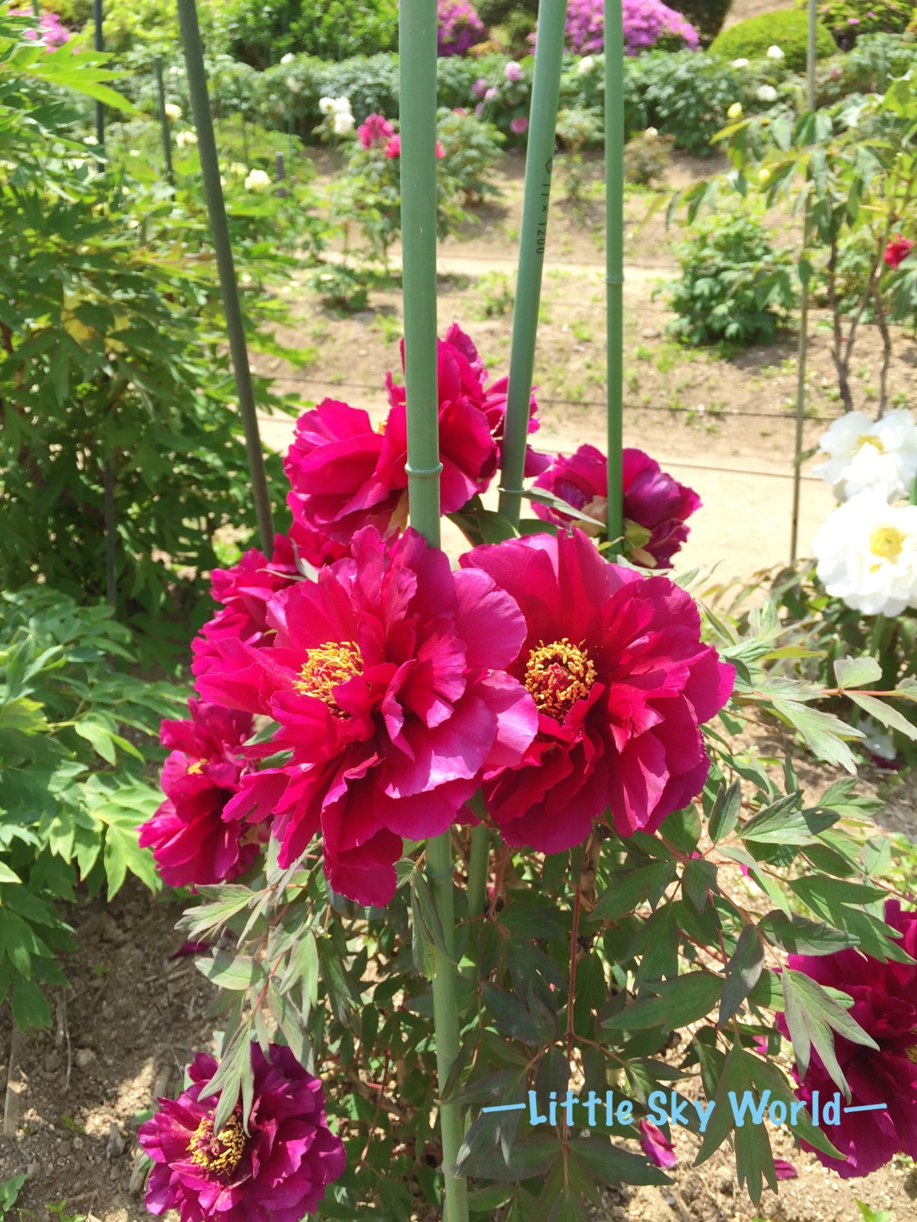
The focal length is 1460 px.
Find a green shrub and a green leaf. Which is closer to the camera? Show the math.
Green shrub: at (730, 282), depth ≈ 471.8 cm
Green leaf: at (819, 1023), depth ≈ 89.7 cm
Compare the depths: 89.7 < 471.8
Closer to the camera: green leaf
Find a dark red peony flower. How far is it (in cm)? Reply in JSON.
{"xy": [377, 704], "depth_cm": 83.9}
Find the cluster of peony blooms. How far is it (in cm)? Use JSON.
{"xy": [437, 664], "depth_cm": 82.4}
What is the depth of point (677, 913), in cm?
94.9
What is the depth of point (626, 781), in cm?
85.6
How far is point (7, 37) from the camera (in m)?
1.656
